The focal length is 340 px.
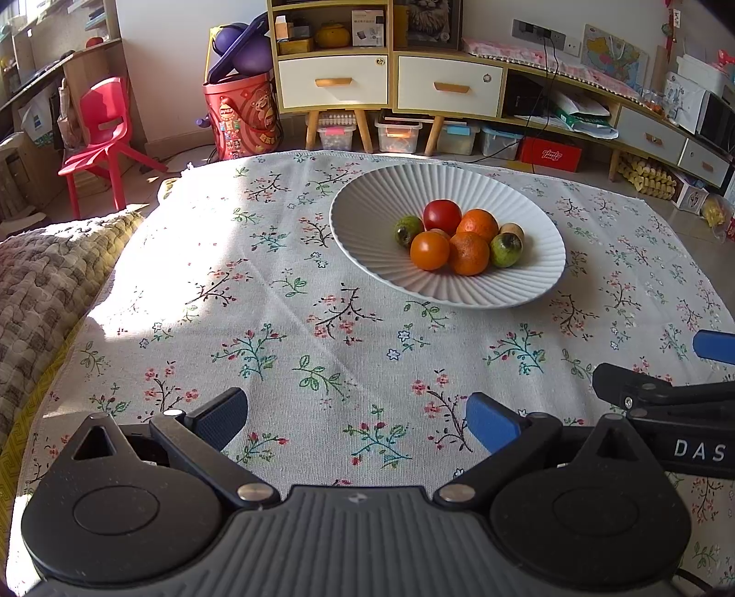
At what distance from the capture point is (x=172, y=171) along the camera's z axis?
120.2 cm

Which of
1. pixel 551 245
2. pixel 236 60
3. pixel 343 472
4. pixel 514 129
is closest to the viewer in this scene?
pixel 343 472

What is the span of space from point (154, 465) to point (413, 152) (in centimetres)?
132.0

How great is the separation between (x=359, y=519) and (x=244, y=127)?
1.30 m

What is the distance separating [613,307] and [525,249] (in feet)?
0.37

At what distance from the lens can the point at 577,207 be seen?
0.39 m

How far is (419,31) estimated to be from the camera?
95.4cm

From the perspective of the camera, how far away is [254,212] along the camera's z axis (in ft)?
1.17

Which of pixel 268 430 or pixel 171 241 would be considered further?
pixel 171 241

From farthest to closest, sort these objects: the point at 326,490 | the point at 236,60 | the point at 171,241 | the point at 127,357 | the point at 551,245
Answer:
the point at 236,60 > the point at 171,241 > the point at 551,245 > the point at 127,357 > the point at 326,490

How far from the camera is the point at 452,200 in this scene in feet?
1.10

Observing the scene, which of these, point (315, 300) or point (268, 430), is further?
point (315, 300)

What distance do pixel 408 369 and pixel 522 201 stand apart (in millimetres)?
220

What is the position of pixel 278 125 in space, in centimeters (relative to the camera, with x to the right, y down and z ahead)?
(-31.0, -74.4, 117.8)

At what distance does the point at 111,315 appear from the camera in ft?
0.84

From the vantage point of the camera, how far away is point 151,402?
0.21 m

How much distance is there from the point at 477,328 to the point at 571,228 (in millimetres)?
230

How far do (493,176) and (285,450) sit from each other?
0.43 meters

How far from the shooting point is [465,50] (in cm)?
95.3

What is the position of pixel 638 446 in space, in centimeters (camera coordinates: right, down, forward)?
(7.2, 3.4, 6.1)

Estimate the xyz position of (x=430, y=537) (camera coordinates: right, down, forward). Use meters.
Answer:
(0.012, 0.038, 0.048)

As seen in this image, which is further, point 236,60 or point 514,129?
point 514,129

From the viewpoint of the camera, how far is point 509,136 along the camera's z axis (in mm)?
1096
